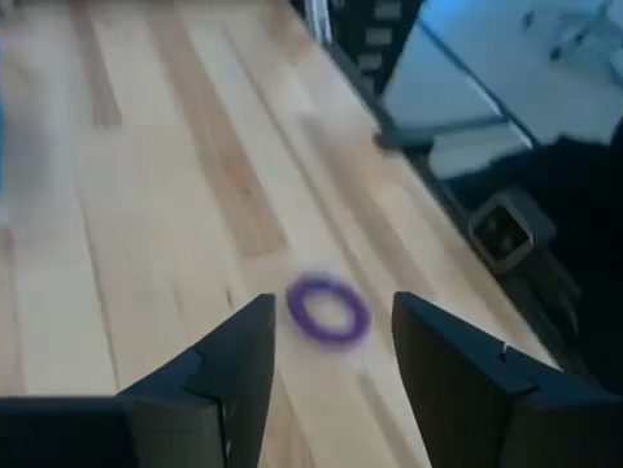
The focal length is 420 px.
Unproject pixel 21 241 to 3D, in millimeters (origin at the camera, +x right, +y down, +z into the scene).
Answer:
(-190, 5, 269)

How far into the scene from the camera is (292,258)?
0.306 meters

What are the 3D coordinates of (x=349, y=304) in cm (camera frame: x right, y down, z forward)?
(2.6, 4.9, 29.2)

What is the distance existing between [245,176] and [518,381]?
0.301 meters

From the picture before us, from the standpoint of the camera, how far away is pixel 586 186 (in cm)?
40.9

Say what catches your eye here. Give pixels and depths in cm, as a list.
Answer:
- coil (327, 312): 28.5 cm

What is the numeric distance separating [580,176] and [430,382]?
42.3cm

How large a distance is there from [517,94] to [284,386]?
2.381 m

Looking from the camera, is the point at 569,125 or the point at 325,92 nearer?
the point at 325,92

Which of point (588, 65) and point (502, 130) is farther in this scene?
point (588, 65)

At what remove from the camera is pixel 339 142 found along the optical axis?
0.392 metres

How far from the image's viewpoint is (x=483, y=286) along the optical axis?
32.7 centimetres

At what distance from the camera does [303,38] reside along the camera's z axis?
48.6 centimetres

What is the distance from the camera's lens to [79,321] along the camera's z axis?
0.811ft

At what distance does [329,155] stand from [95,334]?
0.772 feet

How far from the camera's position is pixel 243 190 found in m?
0.334

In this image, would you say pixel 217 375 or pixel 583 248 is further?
pixel 583 248

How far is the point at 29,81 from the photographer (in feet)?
1.167
